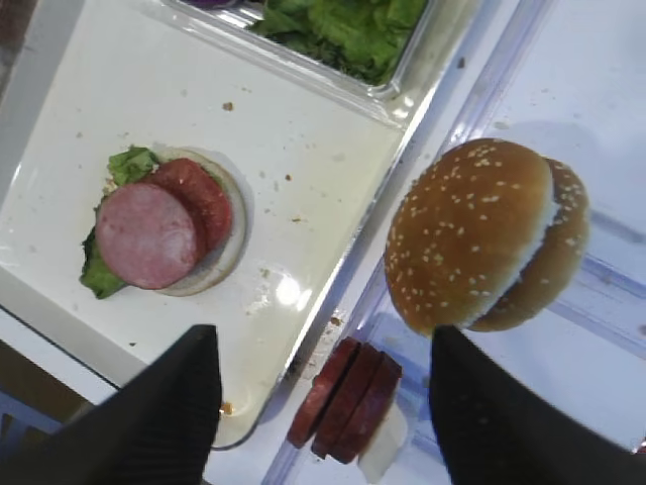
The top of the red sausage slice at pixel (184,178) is 3.2 centimetres above the tabletop.
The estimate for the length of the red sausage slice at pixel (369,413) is 5.7 centimetres.
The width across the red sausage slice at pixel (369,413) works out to 1.4 centimetres.
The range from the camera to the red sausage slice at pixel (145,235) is 28.2 centimetres.
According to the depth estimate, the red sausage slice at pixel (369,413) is 24.3 centimetres from the camera.
